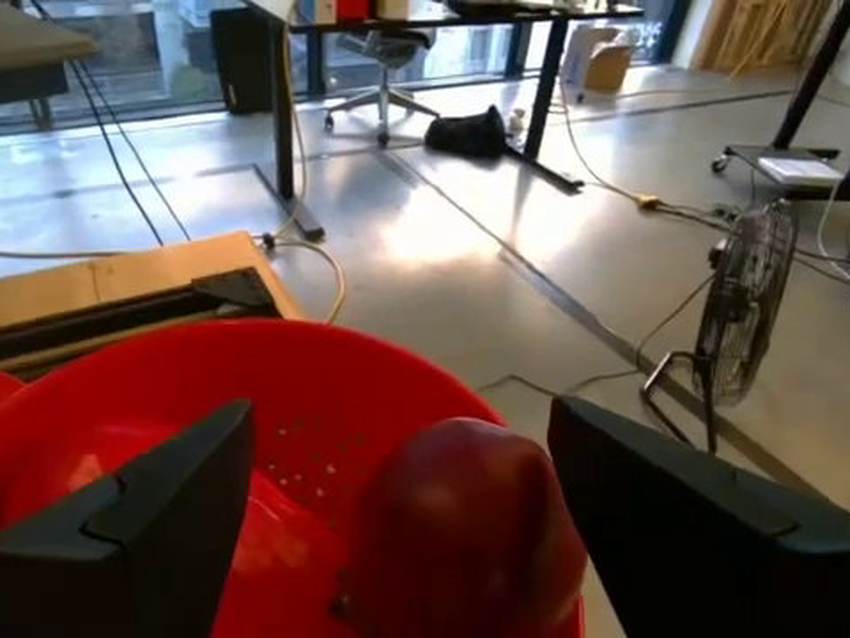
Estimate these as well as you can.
- How far is the dark-red round fruit @ (463,514) laterally from where the fingertips are (m)? Digits only. Use signs: + is right.
= 0.008
- Does the hand have to go higher or lower in its camera image to point at the dark-red round fruit @ (463,514)?
= down
- what is distance of the dark-red round fruit @ (463,514) to the camera
[m] Digits only.
= 0.103
